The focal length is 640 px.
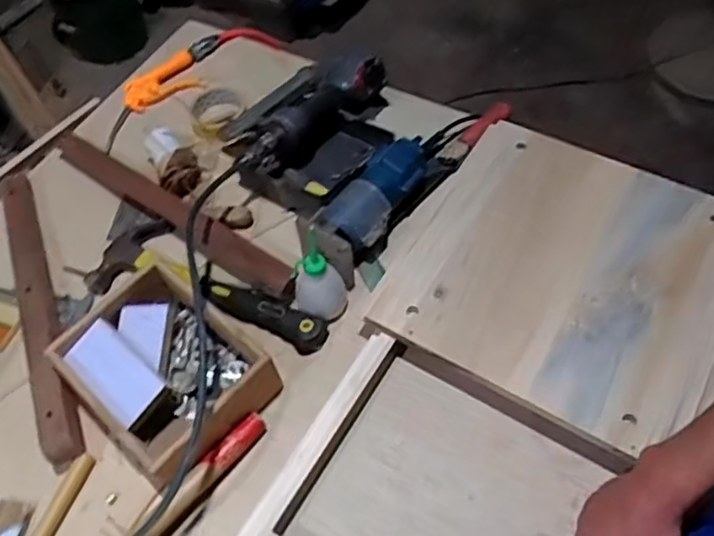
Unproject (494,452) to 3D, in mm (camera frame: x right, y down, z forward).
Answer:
(151, 203, 706)

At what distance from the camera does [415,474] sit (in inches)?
27.41

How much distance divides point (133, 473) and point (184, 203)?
0.35m

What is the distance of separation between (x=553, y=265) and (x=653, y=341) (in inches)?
5.32

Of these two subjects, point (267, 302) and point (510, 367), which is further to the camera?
point (267, 302)

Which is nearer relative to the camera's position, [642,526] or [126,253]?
[642,526]

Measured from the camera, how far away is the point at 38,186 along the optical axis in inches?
36.43

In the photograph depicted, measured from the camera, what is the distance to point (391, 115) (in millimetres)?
1010

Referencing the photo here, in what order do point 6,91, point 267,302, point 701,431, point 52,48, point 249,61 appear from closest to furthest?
point 701,431 → point 267,302 → point 249,61 → point 6,91 → point 52,48

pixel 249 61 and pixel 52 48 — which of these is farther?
pixel 52 48

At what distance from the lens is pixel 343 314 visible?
30.85 inches

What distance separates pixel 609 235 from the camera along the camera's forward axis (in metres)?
0.78

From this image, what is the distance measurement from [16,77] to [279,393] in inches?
47.82

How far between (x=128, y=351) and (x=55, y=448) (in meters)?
0.13

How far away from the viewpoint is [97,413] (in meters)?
0.69

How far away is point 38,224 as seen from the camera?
891mm

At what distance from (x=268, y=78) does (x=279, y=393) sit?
561 mm

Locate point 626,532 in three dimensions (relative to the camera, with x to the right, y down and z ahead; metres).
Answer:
(0.223, 0.219, 0.536)

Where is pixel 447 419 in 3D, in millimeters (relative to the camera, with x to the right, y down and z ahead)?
(103, 172, 731)

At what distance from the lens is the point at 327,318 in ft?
2.57

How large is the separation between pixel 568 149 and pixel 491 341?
0.972 ft

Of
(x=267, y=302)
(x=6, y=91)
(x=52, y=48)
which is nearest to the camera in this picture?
(x=267, y=302)

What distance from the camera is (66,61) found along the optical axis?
6.892 ft
